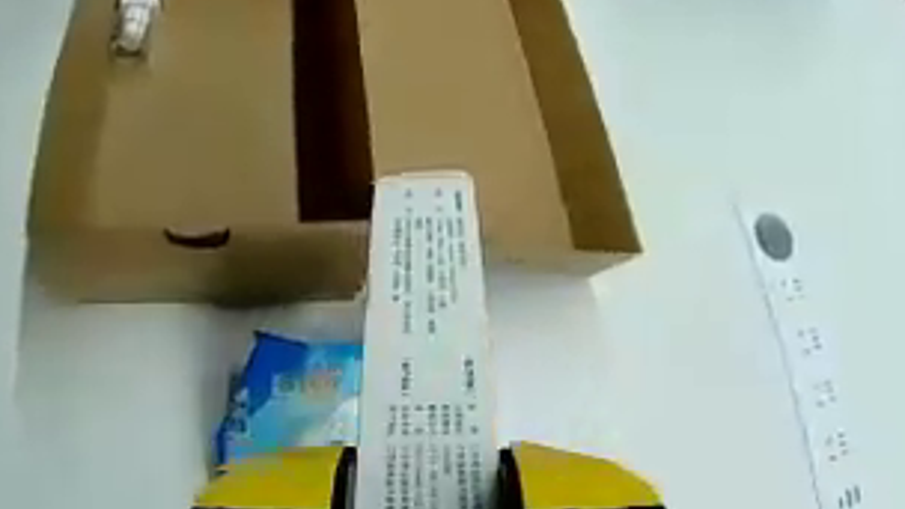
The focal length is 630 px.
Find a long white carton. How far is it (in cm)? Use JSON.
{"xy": [430, 445], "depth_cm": 10.8}
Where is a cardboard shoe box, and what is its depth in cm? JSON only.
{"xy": [361, 22], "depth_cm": 31.9}
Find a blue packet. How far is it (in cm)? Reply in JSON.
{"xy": [296, 391], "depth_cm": 26.4}
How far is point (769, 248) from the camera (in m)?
0.42
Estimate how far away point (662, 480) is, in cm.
31.5
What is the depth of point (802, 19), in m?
0.61
